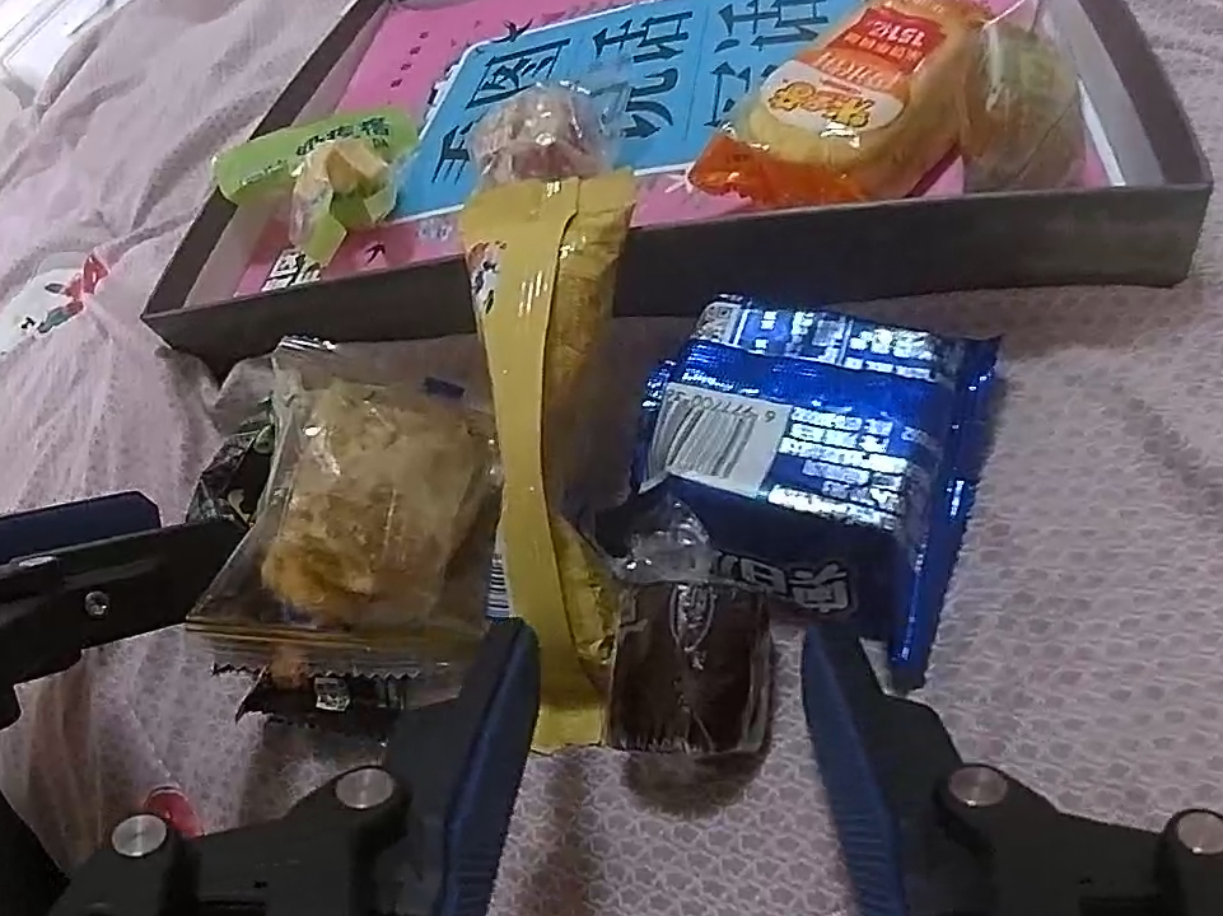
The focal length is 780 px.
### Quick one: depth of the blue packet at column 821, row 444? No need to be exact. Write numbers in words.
one hundred thirty-three millimetres

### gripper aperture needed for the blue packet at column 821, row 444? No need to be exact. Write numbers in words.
sixty-one millimetres

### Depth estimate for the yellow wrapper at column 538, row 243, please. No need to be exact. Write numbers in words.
one hundred forty-nine millimetres

